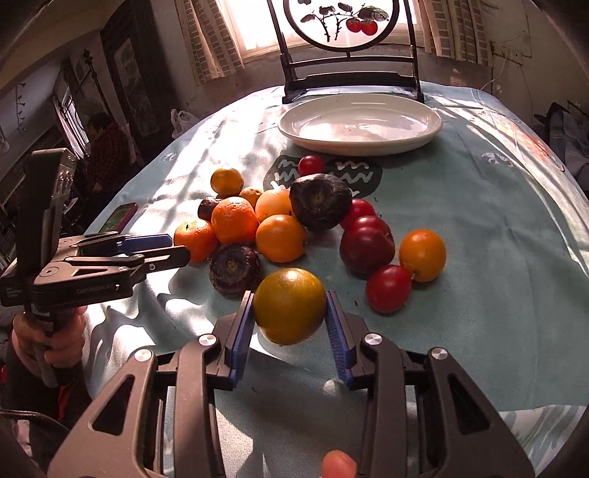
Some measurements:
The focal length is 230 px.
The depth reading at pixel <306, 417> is 3.7 inches.
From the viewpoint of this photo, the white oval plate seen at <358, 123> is 13.0 inches away.
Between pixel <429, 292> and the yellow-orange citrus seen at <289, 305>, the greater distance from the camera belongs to pixel <429, 292>.
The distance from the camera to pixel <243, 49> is 37.6 inches.
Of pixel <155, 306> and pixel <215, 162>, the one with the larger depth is pixel <215, 162>.
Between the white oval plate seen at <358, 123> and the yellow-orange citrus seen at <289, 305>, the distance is 13.4 inches.
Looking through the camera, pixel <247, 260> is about 6.6 inches away.
